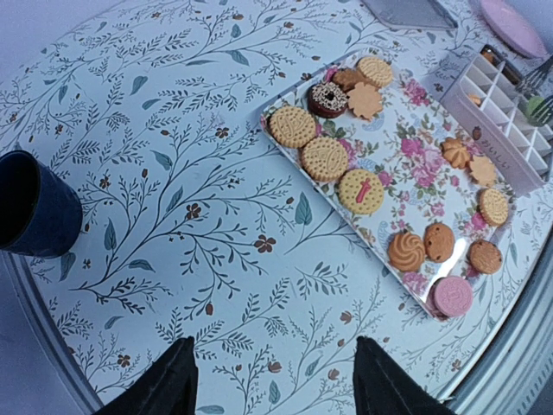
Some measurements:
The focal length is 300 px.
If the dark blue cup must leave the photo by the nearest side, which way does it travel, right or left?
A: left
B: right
A
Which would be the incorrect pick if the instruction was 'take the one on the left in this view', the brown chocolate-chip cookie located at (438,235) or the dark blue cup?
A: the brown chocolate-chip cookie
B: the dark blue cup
A
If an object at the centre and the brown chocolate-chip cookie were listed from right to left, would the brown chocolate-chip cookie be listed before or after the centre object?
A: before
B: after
A
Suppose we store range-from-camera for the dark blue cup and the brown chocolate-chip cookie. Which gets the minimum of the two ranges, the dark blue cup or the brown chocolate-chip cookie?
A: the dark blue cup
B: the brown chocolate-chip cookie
A
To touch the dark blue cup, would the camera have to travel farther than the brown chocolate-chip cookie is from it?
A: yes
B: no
B
